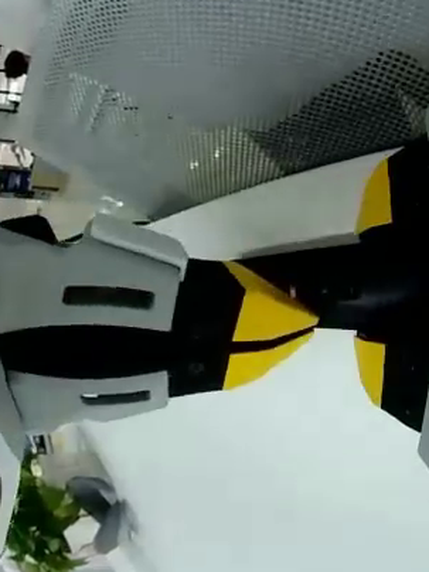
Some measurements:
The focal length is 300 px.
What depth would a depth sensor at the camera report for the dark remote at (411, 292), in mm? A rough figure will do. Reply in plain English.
Measured from the camera, the dark remote at (411, 292) is 92 millimetres away.
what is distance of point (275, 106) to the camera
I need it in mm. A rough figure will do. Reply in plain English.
From where the picture was taken, point (275, 106) is about 172 millimetres away.
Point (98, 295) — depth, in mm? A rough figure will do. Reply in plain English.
Point (98, 295) is at a depth of 82 millimetres.
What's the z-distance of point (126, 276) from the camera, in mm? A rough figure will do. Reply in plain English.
In this image, the depth of point (126, 276) is roughly 81 millimetres.
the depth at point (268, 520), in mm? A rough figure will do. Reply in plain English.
The camera's distance to point (268, 520) comes out to 167 millimetres.
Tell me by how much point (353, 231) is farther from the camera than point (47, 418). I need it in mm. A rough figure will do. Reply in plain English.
The depth gap between point (47, 418) and the farther point (353, 231) is 39 millimetres.
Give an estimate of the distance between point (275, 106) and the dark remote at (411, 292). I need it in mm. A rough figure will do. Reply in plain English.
The actual distance between point (275, 106) and the dark remote at (411, 292) is close to 149 millimetres.
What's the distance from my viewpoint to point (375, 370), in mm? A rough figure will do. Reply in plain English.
Point (375, 370) is at a depth of 87 millimetres.
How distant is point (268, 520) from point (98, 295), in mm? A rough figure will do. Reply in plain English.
From point (98, 295) to point (268, 520) it is 202 millimetres.
